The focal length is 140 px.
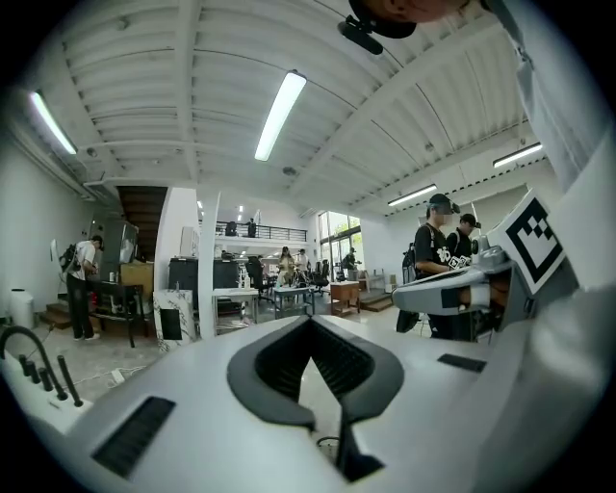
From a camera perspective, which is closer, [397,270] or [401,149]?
[401,149]

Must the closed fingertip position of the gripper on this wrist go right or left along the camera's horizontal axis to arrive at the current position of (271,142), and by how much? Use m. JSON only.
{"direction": "left", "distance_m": 0.424}

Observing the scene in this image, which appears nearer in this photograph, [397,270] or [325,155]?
[325,155]

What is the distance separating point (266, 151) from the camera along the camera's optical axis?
156.0 centimetres

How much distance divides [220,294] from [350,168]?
3003 mm

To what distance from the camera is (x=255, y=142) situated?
5.663 ft

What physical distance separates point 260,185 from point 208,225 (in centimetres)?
128.1

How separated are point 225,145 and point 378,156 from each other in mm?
2379

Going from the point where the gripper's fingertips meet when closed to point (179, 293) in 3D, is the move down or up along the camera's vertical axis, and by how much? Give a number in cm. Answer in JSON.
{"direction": "down", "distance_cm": 55.0}

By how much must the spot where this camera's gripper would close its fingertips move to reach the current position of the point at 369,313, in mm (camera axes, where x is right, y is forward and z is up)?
(1407, 2936, -1514)

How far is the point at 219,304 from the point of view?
2178mm

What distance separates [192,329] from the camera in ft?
5.290

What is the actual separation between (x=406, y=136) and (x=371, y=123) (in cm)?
61.5

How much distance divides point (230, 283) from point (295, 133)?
2.630m

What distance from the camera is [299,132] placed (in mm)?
1620

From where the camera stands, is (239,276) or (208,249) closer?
(208,249)

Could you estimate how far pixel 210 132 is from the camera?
1.392 meters

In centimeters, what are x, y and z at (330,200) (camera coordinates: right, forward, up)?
(57.3, 358.1, 115.8)

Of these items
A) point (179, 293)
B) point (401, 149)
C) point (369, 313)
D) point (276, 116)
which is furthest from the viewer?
point (369, 313)

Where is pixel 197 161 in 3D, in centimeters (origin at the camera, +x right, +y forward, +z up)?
(-181.0, 183.8, 139.4)

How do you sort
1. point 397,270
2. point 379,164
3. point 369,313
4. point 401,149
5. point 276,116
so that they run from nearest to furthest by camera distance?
point 276,116 → point 401,149 → point 379,164 → point 369,313 → point 397,270

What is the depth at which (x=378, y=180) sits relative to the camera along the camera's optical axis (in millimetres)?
2717

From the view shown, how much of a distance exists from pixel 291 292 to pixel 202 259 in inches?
61.33

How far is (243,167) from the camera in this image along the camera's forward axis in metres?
2.205

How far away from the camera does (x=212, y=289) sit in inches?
79.89

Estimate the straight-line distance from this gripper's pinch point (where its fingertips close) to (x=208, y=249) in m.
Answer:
2.545

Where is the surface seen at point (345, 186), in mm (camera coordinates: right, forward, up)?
(808, 2993, 1312)
